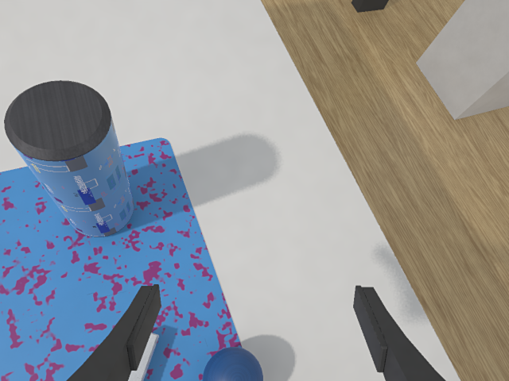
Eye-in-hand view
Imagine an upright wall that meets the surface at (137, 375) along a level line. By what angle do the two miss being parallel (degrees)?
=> 89
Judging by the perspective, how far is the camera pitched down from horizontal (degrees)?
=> 62
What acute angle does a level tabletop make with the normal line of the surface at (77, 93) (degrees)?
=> 90
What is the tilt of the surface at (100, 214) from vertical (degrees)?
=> 0
